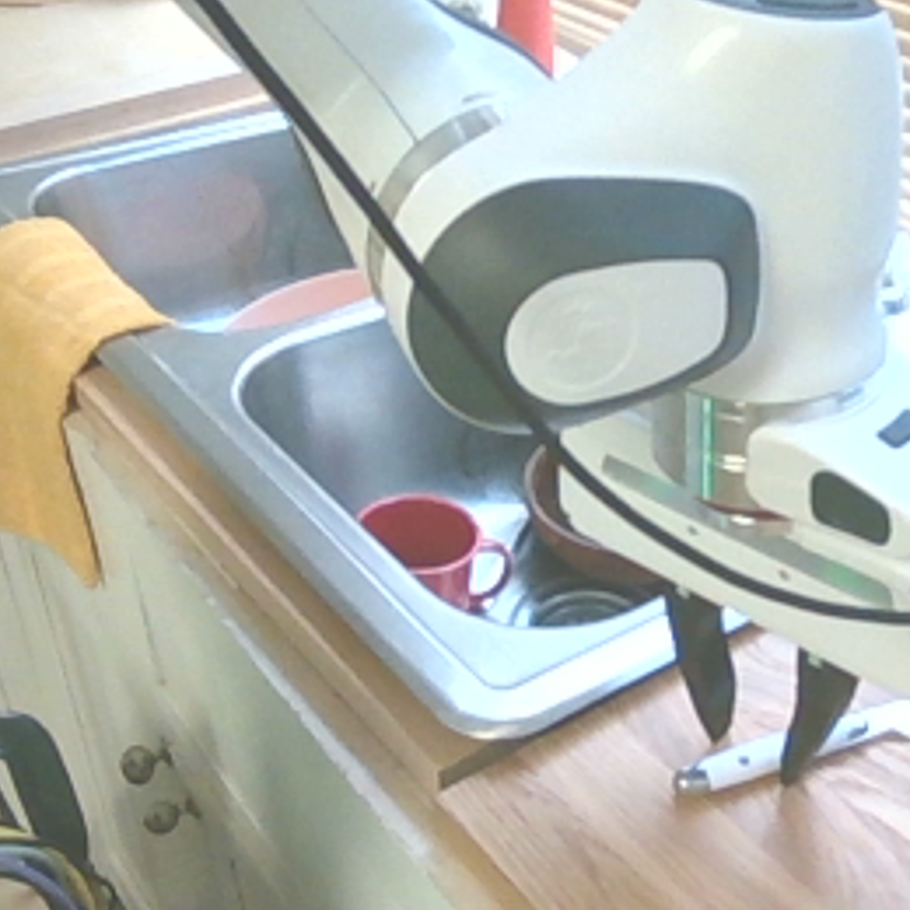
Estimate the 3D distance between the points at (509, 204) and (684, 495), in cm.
19.1
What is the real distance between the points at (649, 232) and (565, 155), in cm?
3.3
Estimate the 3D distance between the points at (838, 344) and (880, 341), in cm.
2.2
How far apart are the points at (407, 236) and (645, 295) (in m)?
0.07
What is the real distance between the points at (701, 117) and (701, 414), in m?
0.11
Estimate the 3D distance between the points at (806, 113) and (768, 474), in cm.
12.6
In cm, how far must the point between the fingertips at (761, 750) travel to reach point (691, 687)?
4.4
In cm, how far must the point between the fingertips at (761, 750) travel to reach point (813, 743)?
5.2
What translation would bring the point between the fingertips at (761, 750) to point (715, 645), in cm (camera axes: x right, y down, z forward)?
-2.3, -5.0, -2.1
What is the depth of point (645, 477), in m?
0.57
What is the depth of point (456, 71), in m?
0.46
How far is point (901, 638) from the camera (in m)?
0.50
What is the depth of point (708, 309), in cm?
41.6
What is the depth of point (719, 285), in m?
0.41
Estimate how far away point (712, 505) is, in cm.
51.9
